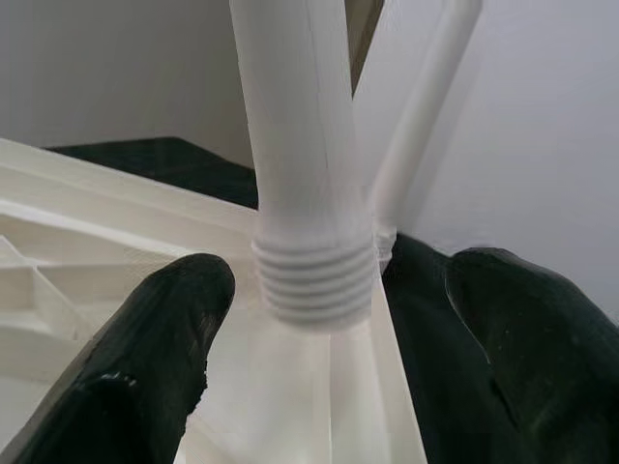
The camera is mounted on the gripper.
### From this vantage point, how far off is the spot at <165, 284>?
approx. 7.4 cm

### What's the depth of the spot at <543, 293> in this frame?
approx. 7.1 cm

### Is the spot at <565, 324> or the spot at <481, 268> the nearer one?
the spot at <565, 324>

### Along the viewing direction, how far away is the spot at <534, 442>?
approx. 6.8 cm

